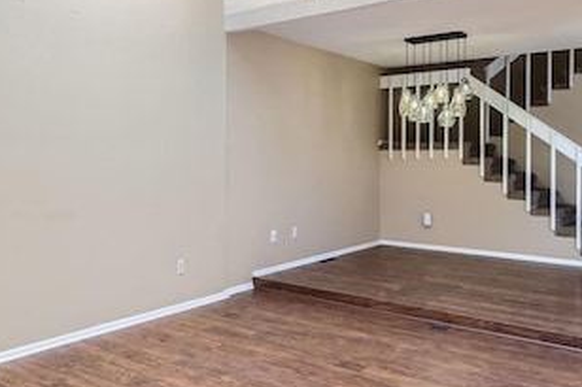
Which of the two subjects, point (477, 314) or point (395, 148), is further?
point (395, 148)

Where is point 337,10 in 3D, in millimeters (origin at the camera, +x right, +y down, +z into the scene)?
(342, -1410, 4696)

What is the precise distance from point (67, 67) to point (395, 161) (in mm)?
4883

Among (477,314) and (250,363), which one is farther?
(477,314)

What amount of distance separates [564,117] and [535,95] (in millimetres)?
454

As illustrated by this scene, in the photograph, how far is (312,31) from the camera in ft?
18.4

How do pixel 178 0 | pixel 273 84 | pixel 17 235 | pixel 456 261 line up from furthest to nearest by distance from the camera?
pixel 456 261 > pixel 273 84 > pixel 178 0 > pixel 17 235

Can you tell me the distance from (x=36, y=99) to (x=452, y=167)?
5110 mm

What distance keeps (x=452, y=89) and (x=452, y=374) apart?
3928 mm

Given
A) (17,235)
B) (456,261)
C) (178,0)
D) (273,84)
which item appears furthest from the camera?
(456,261)

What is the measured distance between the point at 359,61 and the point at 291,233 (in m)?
2.37

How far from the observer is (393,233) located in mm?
8077

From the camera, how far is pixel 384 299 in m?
5.32

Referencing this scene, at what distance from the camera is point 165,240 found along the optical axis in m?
4.89

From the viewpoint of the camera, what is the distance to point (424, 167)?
7758mm

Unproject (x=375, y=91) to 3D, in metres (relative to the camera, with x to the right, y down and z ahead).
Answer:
(1.02, -1.30, 7.86)

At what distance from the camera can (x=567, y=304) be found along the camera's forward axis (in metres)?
5.26

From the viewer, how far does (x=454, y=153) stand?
7493mm

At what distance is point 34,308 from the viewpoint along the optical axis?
391cm

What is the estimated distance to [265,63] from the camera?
5.83 metres

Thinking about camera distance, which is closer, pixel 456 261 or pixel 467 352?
pixel 467 352

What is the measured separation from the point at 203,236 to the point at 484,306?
7.46 feet

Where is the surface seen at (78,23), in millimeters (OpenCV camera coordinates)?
(-1496, -1197, 4054)
